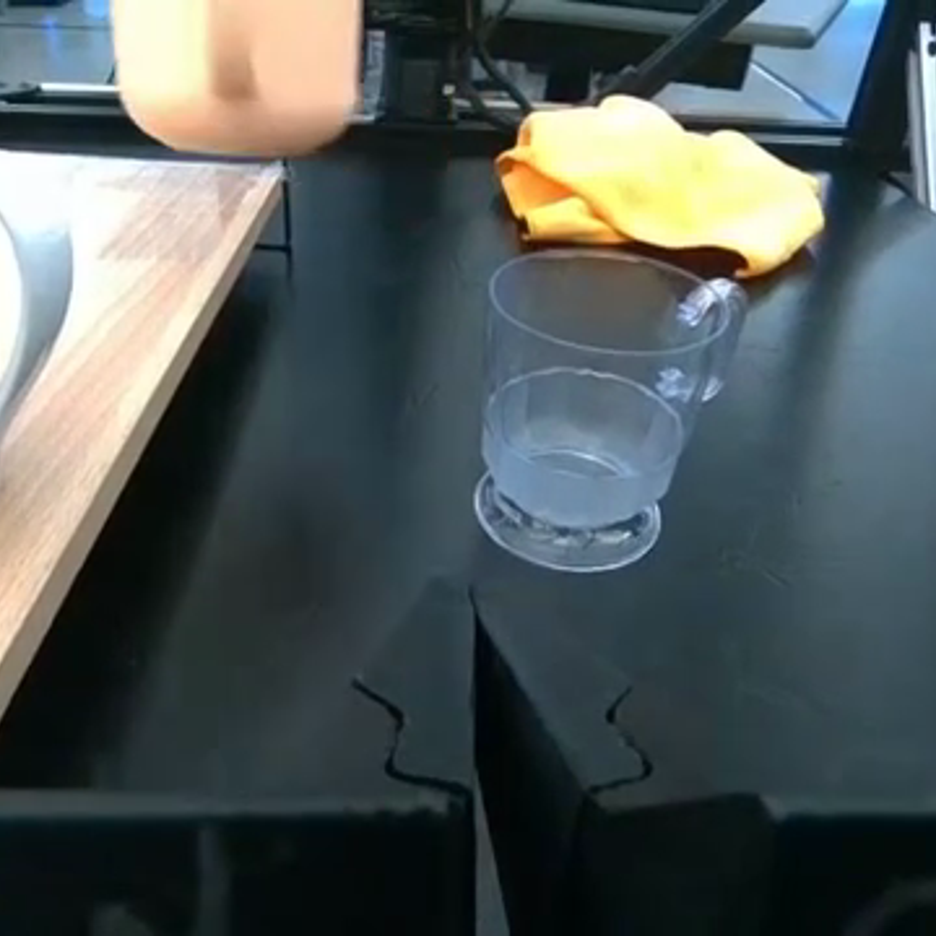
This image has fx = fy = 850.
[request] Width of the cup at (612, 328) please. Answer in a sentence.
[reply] Side to side, the width of the cup at (612, 328) is about 2.6 inches.
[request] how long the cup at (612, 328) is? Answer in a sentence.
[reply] The maximum extent of the cup at (612, 328) is roughly 4.3 inches.
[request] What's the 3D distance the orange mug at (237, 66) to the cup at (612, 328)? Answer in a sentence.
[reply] The distance of the orange mug at (237, 66) from the cup at (612, 328) is about 5.8 inches.
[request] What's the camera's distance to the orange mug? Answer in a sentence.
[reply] The z-distance from the camera to the orange mug is 10.2 inches.
